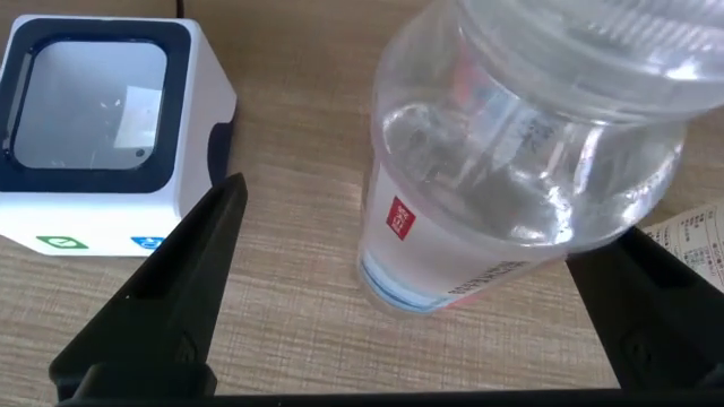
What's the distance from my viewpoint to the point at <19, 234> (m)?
~0.169 meters
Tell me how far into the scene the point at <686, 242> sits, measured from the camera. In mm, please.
~169 millimeters
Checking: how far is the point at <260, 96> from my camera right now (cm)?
~24.4 centimeters
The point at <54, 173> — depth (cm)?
~15.4 centimeters
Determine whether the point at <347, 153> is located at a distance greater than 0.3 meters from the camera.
no
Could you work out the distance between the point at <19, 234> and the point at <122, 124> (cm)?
~7.4 centimeters
